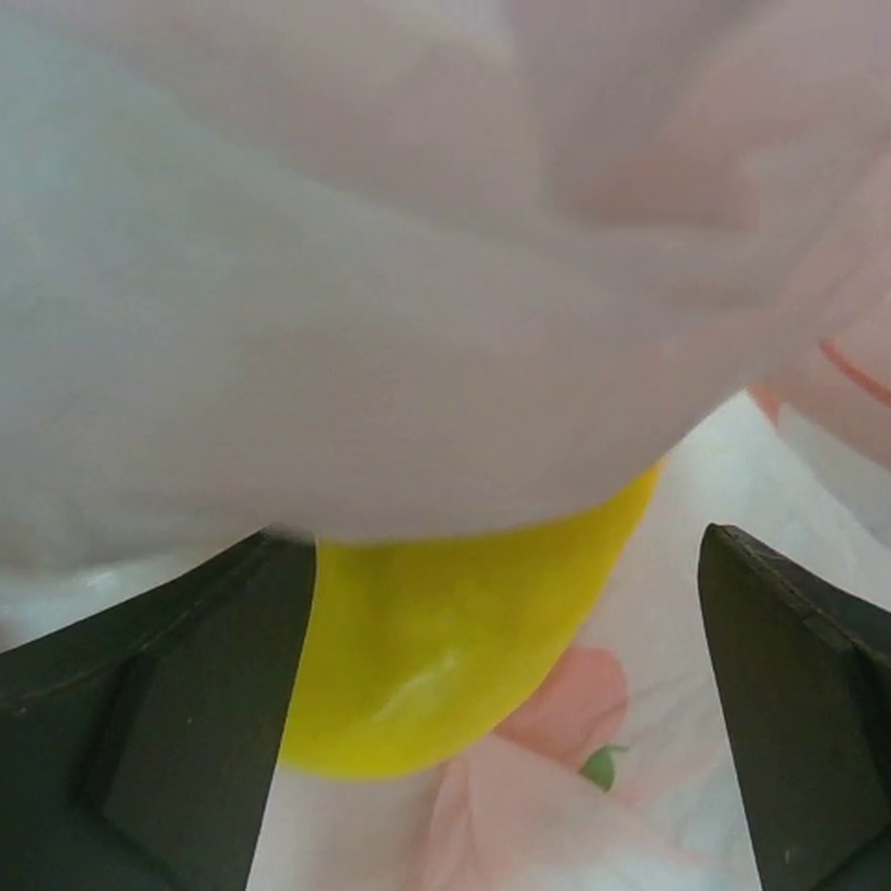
left or right the yellow lemon-like fruit: Left.
